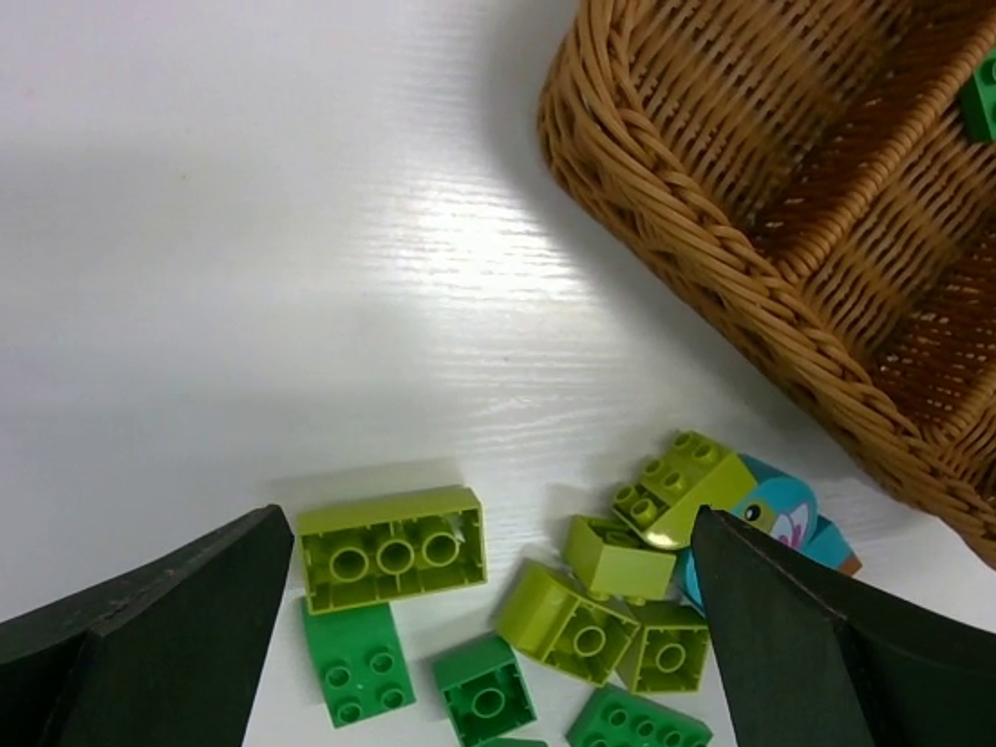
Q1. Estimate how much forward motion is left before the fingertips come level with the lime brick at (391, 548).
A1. 53 mm

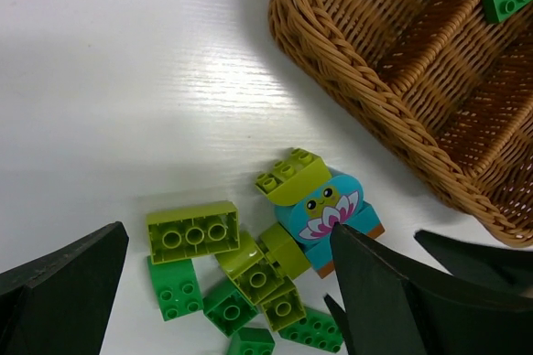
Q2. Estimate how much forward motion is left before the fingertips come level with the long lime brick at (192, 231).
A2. 61 mm

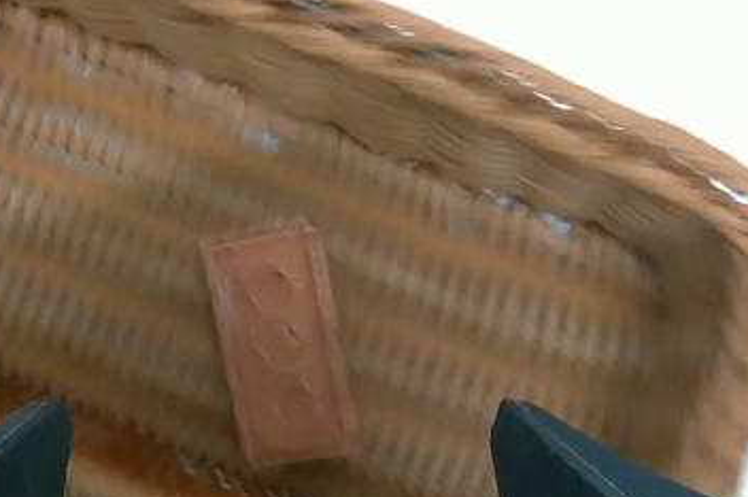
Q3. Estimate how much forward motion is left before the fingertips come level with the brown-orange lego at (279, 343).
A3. 66 mm

